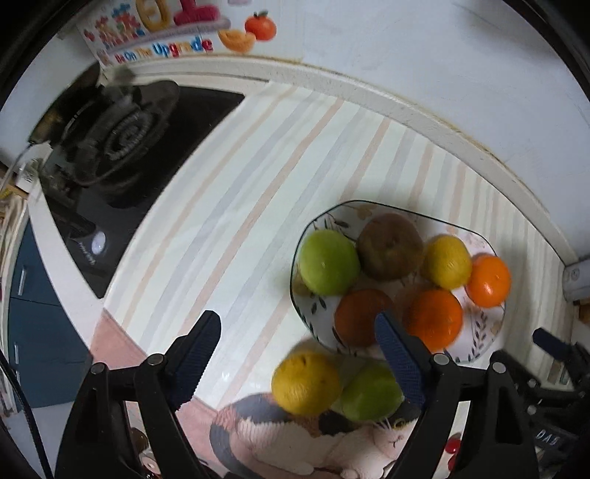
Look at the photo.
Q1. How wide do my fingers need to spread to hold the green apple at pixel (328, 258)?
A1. Approximately 5.1 centimeters.

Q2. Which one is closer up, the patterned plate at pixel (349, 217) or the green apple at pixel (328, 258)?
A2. The green apple.

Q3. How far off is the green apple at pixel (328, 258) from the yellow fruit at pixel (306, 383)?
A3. Approximately 10.3 centimeters.

